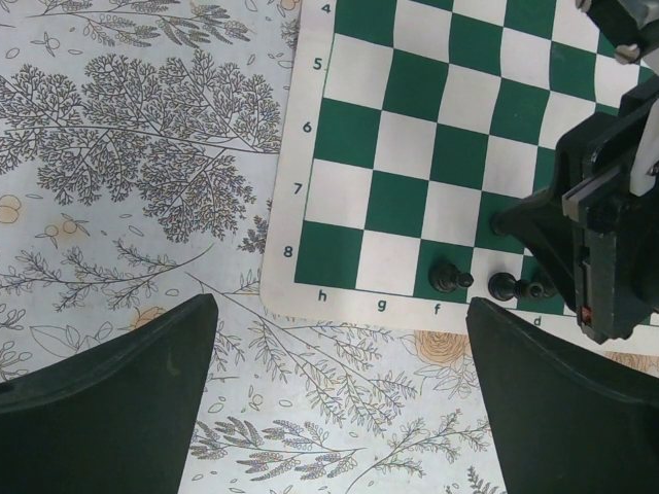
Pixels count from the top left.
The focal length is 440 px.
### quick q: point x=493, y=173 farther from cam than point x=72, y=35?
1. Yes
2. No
1.

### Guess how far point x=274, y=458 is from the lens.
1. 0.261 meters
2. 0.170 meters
1.

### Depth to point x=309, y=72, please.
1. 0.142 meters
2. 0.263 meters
2.

